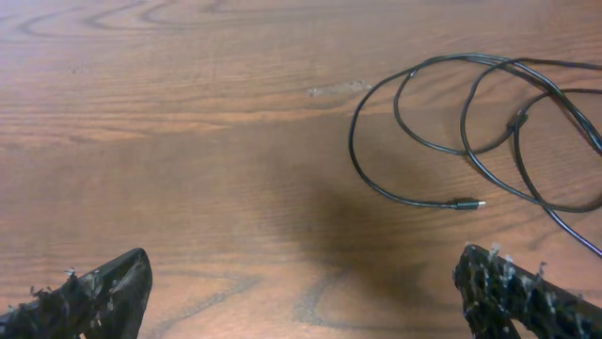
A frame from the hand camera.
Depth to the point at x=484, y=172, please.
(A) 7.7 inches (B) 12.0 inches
(B) 12.0 inches
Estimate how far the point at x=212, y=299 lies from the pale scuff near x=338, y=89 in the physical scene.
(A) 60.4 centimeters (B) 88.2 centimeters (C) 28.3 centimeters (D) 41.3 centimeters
(C) 28.3 centimeters
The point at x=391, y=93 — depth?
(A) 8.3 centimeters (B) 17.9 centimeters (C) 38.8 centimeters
(C) 38.8 centimeters
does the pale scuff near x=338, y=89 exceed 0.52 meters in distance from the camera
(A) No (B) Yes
(A) No
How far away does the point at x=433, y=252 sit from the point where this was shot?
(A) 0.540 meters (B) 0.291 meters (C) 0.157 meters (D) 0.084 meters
(B) 0.291 meters
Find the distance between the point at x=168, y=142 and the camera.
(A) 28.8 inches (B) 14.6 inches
(B) 14.6 inches
